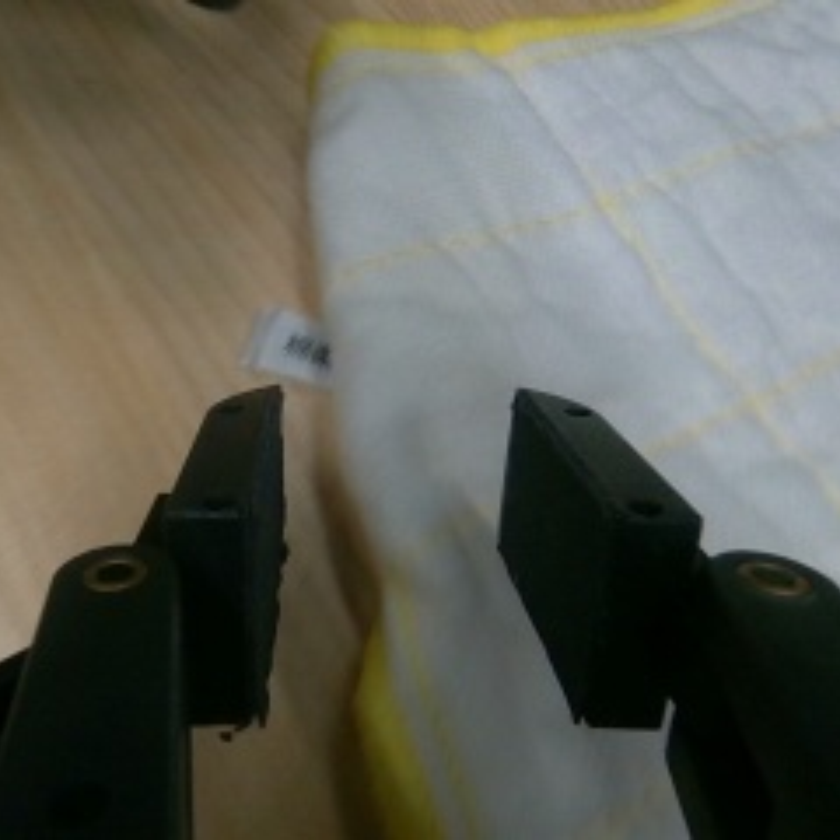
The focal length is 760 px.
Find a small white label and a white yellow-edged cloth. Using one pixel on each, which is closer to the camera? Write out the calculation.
Small white label: pixel (288, 351), depth ≈ 13.3 cm
White yellow-edged cloth: pixel (691, 215), depth ≈ 15.4 cm
Depths: 13.3 < 15.4
Closer: small white label
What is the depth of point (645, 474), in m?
0.076
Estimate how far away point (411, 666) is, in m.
0.093
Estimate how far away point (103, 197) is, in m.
0.141
